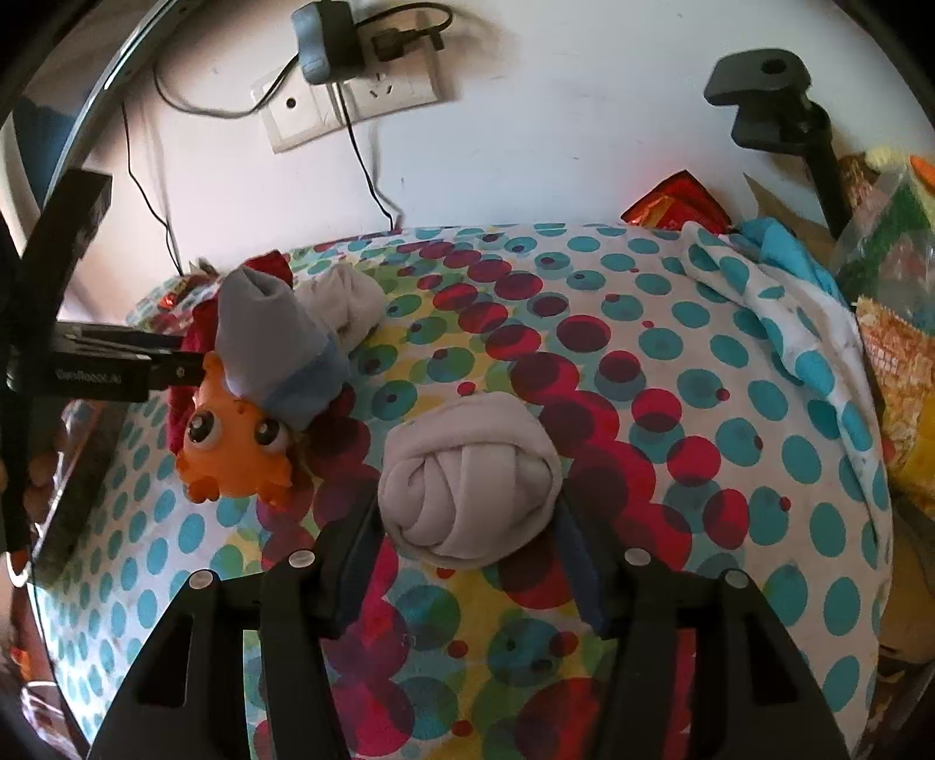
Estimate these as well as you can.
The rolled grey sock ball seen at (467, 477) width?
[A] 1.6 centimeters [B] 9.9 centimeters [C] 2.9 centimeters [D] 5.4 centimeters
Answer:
[D] 5.4 centimeters
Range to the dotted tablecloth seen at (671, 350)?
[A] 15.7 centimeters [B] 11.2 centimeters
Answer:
[A] 15.7 centimeters
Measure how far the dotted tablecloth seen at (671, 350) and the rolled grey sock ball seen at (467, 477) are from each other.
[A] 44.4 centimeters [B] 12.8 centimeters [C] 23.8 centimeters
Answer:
[B] 12.8 centimeters
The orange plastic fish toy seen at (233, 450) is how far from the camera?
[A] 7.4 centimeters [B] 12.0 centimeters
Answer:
[B] 12.0 centimeters
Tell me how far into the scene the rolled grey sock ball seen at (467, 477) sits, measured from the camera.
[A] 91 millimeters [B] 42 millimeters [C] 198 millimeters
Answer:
[A] 91 millimeters
